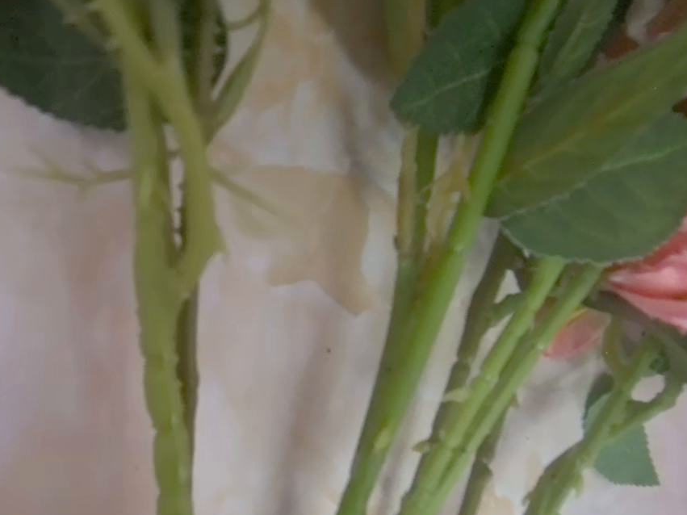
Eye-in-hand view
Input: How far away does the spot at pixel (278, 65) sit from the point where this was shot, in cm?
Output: 12.4
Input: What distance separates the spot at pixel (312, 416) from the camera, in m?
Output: 0.128
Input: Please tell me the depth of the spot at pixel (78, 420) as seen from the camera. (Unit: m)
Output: 0.091
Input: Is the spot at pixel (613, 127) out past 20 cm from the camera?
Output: No
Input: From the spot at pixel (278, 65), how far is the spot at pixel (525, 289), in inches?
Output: 2.8
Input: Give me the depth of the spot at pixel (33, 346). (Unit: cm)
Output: 8.6
